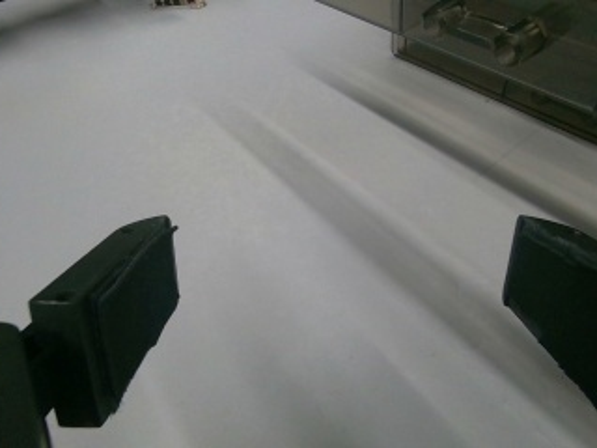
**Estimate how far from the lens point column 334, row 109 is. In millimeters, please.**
about 236 millimeters

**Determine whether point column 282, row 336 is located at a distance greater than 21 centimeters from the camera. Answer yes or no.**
no

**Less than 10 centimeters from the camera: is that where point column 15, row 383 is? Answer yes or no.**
yes

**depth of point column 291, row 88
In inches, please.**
about 10.1 inches

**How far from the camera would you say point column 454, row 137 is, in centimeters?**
about 20.7 centimeters

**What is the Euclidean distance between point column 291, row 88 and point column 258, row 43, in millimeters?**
about 71 millimeters

